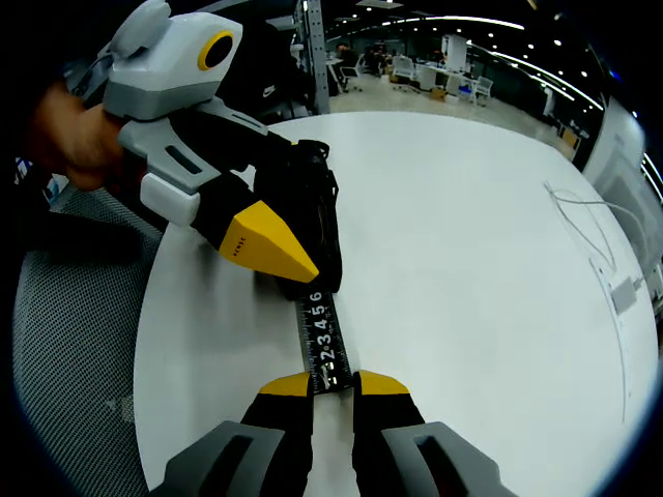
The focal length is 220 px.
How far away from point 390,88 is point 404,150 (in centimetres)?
397.6

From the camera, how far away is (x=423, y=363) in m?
0.12

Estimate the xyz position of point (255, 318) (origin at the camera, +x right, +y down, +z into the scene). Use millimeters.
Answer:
(-56, 39, 144)

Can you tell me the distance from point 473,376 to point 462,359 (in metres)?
0.01

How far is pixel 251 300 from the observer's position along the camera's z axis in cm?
15.2

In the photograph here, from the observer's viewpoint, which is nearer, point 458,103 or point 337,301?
point 337,301

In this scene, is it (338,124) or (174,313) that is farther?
(338,124)

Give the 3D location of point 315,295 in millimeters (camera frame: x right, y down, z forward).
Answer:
(-13, 21, 140)

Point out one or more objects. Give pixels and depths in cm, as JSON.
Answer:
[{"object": "numbered blade", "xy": [322, 333], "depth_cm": 12.4}, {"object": "case", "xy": [312, 212], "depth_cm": 13.2}]

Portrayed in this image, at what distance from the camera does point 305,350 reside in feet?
0.43

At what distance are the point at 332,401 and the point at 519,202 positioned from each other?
286mm

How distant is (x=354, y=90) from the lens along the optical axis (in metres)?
2.77

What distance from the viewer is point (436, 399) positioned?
0.347 feet

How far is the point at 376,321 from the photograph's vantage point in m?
0.14

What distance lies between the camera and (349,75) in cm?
316.6

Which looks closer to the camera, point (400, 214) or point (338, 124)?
point (400, 214)

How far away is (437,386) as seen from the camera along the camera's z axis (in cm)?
11.0

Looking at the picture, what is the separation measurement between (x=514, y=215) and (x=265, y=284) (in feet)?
0.85
